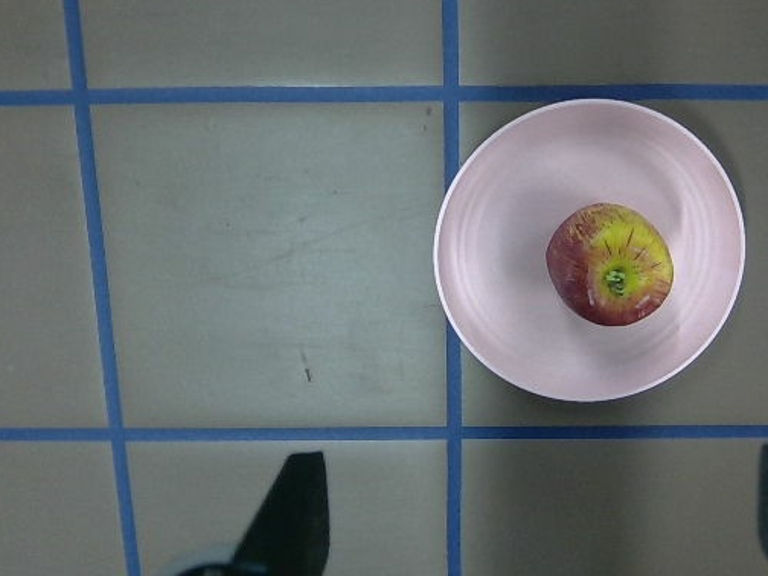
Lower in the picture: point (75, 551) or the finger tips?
point (75, 551)
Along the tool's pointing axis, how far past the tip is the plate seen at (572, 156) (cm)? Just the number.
30.9
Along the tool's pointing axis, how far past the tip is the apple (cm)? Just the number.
24.5
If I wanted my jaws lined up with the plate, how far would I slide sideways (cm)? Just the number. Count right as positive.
+4.6
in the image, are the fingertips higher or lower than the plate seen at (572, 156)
lower
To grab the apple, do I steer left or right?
right
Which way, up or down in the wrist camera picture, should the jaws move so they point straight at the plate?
up
